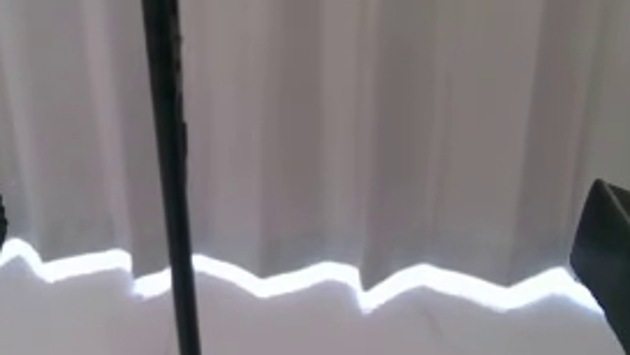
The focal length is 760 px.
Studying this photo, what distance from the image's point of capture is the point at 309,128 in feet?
4.209

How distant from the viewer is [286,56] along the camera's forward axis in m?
1.222

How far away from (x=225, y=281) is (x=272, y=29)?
1.482ft

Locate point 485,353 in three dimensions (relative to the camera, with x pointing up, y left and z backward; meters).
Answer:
(-0.278, -0.264, -1.205)

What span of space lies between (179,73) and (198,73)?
1.876 feet

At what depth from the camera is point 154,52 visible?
649 mm

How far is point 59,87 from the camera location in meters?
1.251

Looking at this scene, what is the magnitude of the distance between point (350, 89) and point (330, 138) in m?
0.094

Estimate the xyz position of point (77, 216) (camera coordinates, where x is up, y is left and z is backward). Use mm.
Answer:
(-73, 442, -1366)

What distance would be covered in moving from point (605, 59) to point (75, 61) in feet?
2.750

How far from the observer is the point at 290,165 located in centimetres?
131.3

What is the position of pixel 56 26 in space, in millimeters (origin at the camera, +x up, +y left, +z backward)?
(244, 419, -1201)

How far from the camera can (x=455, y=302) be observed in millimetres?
1316

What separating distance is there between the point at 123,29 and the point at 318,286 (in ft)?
1.801

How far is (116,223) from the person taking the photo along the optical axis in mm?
1345

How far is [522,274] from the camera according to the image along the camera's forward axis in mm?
1375

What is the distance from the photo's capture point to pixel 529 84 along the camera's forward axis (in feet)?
4.032

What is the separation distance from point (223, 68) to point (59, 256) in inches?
19.22
